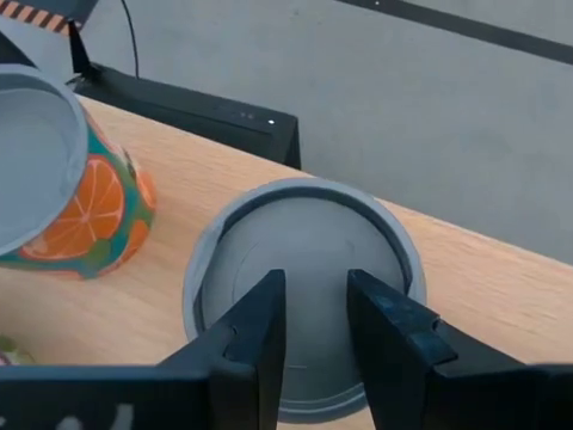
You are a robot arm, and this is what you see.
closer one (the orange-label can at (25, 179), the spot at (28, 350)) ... the orange-label can at (25, 179)
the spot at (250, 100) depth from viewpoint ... 131.7 cm
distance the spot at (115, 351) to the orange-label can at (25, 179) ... 7.6 cm
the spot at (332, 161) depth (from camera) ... 125.4 cm
